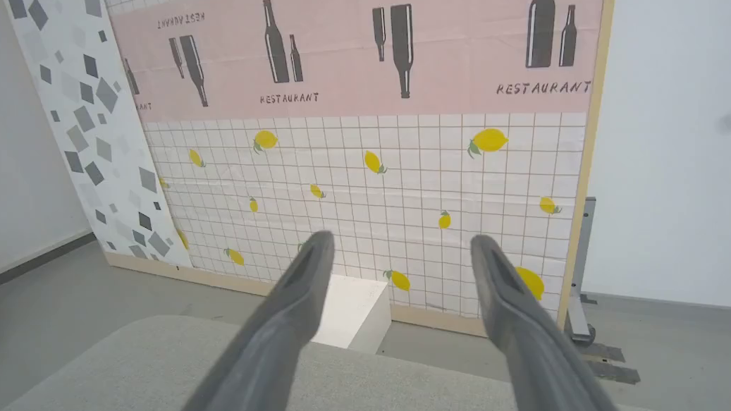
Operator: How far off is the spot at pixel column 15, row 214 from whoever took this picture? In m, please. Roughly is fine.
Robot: 1.61
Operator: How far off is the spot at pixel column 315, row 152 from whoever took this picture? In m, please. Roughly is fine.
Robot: 0.93
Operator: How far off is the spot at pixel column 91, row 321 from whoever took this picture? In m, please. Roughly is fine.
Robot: 1.27
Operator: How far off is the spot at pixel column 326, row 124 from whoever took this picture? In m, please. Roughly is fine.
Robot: 0.88
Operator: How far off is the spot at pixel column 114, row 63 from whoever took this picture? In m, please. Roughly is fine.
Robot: 1.09
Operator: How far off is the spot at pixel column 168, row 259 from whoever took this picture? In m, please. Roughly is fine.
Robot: 1.40
